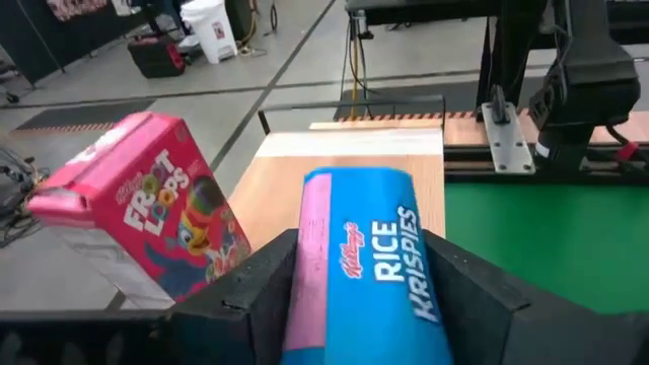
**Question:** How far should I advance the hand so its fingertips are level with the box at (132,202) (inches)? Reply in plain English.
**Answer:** The fingertips would draw even with the box at (132,202) after a forward move of 1.9 in.

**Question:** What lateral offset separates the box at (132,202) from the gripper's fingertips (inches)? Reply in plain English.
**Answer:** Taken left-right from the claw, the box at (132,202) is located 4.1 in left.

